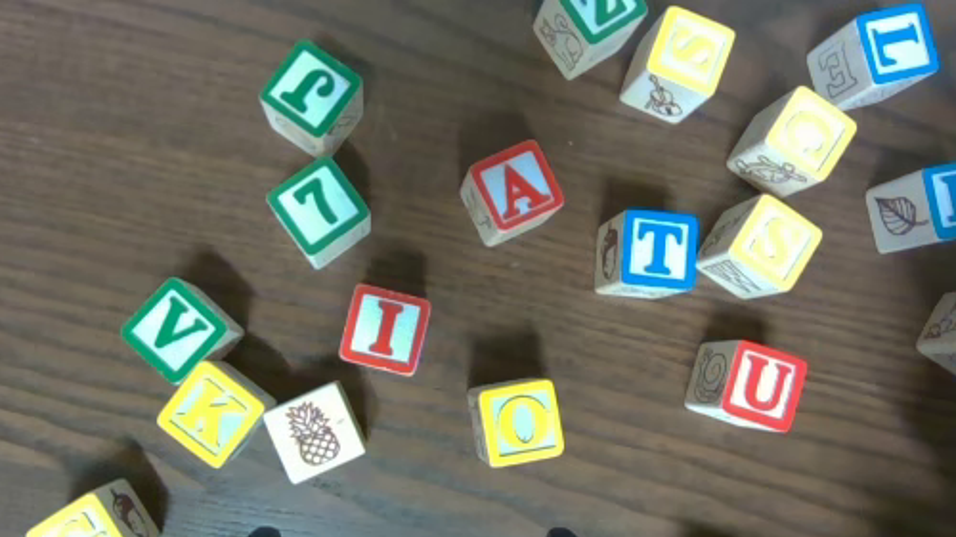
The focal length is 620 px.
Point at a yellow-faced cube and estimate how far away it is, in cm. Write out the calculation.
Location: (513, 408)
Edges: (475, 429), (558, 416)
Apparent size = √((558 - 475)² + (429 - 416)²) = 84 px
Actual size ≈ 3.2 cm
Depth = focal length · actual size / apparent size = 620 · 3.2 / 84 = 23.6 cm
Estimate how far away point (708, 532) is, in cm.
27.1
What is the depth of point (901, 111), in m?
0.284
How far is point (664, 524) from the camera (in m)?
0.270
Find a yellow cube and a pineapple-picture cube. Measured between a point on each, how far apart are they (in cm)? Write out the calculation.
Yellow cube: pixel (765, 239), depth ≈ 24.7 cm
Pineapple-picture cube: pixel (310, 423), depth ≈ 23.4 cm
Offset across the image ≈ 19.3 cm
Depth offset = 24.7 - 23.4 = 1.3 cm
Total distance = √(offset across the image² + depth offset²) = √(19.3² + 1.3²) = 19.3 cm
